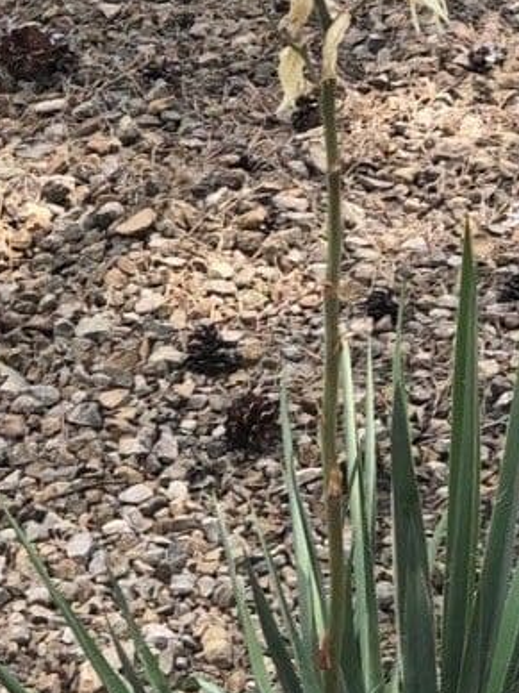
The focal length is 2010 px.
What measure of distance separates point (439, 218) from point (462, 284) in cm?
182

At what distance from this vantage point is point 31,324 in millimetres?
3735

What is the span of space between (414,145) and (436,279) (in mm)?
443

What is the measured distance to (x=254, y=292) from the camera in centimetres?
377

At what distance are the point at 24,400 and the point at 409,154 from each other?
991mm

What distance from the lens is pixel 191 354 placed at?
142 inches

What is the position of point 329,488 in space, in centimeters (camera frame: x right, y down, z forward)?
(7, 13, 189)

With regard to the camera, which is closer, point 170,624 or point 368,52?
point 170,624

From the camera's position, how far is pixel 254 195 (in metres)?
3.98

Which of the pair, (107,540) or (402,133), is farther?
(402,133)

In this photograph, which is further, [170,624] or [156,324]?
[156,324]

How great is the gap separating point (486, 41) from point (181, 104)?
68 centimetres

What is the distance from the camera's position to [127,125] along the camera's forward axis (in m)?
4.16

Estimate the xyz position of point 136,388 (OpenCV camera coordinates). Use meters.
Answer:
(-0.22, 0.07, 3.58)

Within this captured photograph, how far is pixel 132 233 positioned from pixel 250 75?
57 cm

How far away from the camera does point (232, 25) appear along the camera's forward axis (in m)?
4.43

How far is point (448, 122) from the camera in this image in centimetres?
413

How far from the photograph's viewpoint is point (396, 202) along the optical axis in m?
3.95

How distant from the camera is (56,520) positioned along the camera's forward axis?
332 centimetres

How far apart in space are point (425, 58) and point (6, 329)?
1162 millimetres

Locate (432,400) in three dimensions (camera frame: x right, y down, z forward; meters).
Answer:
(0.30, 0.09, 3.48)
